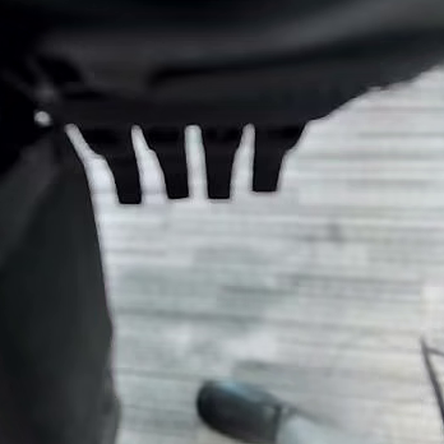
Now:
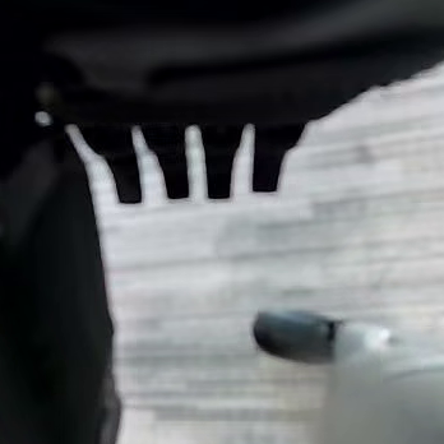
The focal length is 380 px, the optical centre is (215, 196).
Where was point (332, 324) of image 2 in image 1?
[278, 405]
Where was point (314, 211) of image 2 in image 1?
[279, 281]
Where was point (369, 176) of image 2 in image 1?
[337, 256]
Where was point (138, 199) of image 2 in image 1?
on the gripper
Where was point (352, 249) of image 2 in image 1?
[310, 328]
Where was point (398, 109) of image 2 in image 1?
[374, 195]
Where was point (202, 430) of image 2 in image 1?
out of view
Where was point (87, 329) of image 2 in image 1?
on the gripper
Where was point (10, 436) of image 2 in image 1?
on the gripper
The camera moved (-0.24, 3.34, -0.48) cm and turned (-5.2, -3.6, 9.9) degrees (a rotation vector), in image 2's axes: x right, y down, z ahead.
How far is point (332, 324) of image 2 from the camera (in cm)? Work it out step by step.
In image 1: (278, 405)
Lens distortion: small
Without the rotation = (278, 405) rotated by (5.2, 3.6, -9.9) degrees = (331, 350)
Disparity in y = 350 − 324 = 26 px
Pixels from centre = 350 − 196 = 154 px
Depth = (focal length × move down − pixels from centre × move ahead) / disparity = (380 × 3.34 − 154 × (-0.48)) / 26 = (1269.2 − (-73.92)) / 26 = 1343.12 / 26 = 51.7 cm
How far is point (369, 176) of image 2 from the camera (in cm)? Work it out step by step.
In image 1: (337, 256)
Lens distortion: small
Without the rotation = (337, 256) rotated by (5.2, 3.6, -9.9) degrees = (368, 198)
Disparity in y = 198 − 176 = 22 px
Pixels from centre = 198 − 196 = 2 px
Depth = (focal length × move down − pixels from centre × move ahead) / disparity = (380 × 3.34 − 2 × (-0.48)) / 22 = (1269.2 − (-0.96)) / 22 = 1270.16 / 22 = 57.7 cm
